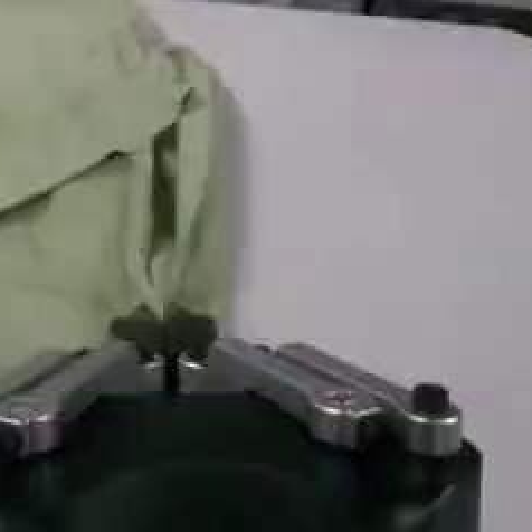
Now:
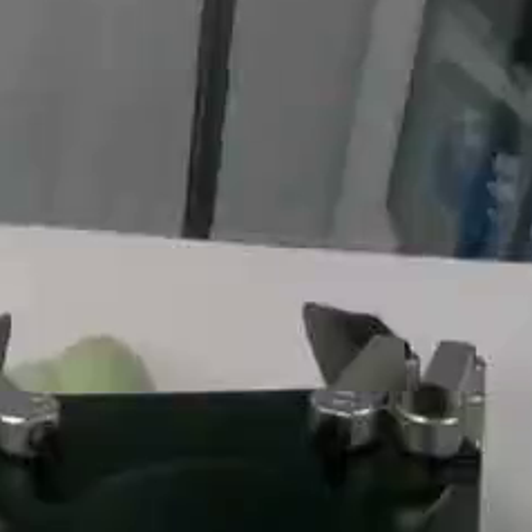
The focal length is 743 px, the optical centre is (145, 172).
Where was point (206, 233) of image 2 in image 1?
hidden
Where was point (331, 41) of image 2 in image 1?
out of view
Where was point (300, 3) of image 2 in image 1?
out of view
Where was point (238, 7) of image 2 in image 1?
out of view
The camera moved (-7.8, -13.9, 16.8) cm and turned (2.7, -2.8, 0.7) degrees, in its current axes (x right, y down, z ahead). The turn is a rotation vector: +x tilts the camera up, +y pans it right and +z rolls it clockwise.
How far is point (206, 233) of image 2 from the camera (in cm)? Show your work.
In image 1: hidden, so can't triangulate
Estimated depth ≈ 158.0 cm
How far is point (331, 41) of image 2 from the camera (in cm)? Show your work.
In image 1: out of view, so can't triangulate
Estimated depth ≈ 137.3 cm
